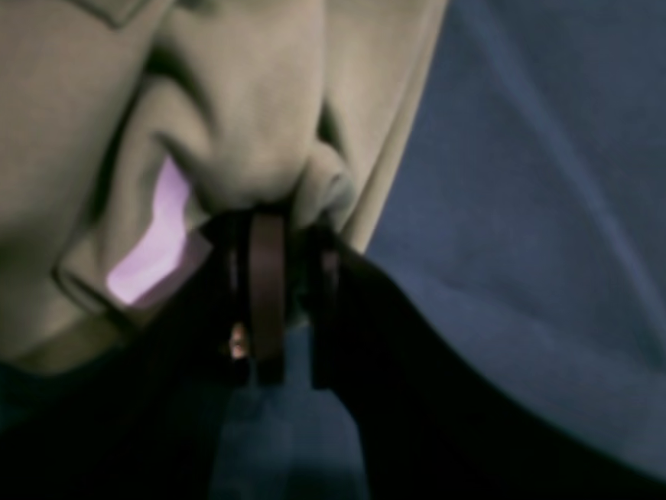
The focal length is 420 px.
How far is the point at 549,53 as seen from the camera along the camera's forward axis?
11.1 centimetres

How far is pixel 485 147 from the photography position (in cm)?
11.7

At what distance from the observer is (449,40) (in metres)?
0.115

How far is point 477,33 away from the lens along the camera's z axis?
114 mm

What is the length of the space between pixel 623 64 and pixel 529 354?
0.076m

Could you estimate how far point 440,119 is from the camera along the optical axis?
117 millimetres

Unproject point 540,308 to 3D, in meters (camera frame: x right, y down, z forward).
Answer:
(0.056, 0.016, 0.120)

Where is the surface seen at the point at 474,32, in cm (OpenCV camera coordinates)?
(3.6, -5.6, 11.4)

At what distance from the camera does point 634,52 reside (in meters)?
0.107

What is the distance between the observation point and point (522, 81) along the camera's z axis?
0.373ft

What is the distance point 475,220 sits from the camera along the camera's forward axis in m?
0.118

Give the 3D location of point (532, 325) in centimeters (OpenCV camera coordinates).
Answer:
(5.4, 2.1, 12.0)

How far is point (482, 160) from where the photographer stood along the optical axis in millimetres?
117
